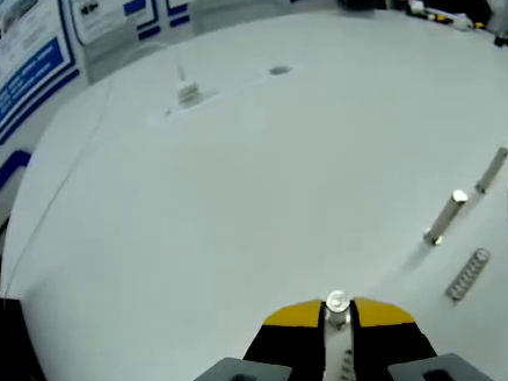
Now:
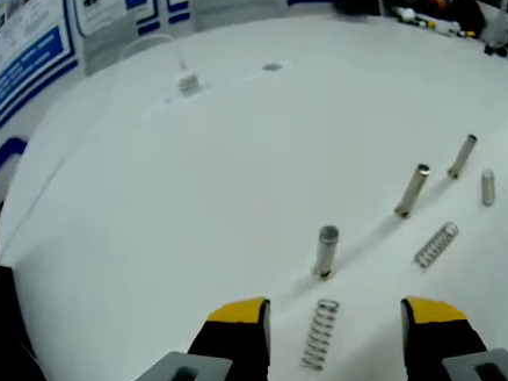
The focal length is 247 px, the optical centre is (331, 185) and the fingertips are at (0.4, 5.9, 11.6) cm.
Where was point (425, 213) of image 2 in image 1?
[454, 237]
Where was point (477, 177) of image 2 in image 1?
[505, 191]
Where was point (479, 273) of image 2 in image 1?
out of view
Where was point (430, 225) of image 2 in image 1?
[461, 252]
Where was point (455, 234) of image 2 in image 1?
[487, 259]
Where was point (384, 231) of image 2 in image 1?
[414, 261]
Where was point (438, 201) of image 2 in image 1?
[468, 222]
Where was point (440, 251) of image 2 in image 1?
[472, 281]
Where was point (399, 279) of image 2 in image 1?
[430, 315]
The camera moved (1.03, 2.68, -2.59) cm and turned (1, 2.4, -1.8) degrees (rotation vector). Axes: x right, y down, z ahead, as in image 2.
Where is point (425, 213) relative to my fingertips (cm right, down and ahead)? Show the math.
Same point in image 1: (454, 237)
Lens distortion: too large to triangulate
Estimated depth ~ 23.2 cm
Right of the camera ~ 9.4 cm
Down from the camera ~ 2.7 cm
From the fingertips = (right, down, depth) - fingertips = (9.4, 2.7, 23.2) - (0.4, 5.9, 11.6) = (9.0, -3.2, 11.6) cm
Is that point where the fingertips would close? no
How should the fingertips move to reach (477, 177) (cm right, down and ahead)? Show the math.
Same point in image 1: (505, 191)
Lens distortion: too large to triangulate
Estimated depth ~ 27.8 cm
Right of the camera ~ 18.8 cm
Down from the camera ~ -1.1 cm
From the fingertips = (right, down, depth) - fingertips = (18.8, -1.1, 27.8) - (0.4, 5.9, 11.6) = (18.4, -7.0, 16.2) cm
Is that point where the fingertips would close? no
